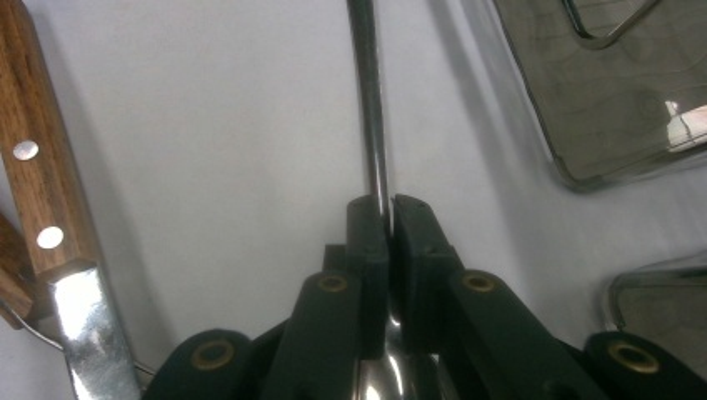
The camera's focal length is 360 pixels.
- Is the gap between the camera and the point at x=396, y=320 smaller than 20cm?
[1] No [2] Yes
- 2
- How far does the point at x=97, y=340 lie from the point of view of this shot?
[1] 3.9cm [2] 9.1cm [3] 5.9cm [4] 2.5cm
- 2
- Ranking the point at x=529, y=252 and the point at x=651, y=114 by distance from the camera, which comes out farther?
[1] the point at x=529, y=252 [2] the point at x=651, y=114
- 1
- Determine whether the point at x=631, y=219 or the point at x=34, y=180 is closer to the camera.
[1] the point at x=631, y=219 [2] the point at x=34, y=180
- 2
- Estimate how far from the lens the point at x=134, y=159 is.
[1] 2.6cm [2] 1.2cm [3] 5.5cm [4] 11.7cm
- 4
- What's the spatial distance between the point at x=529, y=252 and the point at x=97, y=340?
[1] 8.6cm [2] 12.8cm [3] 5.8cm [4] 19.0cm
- 2
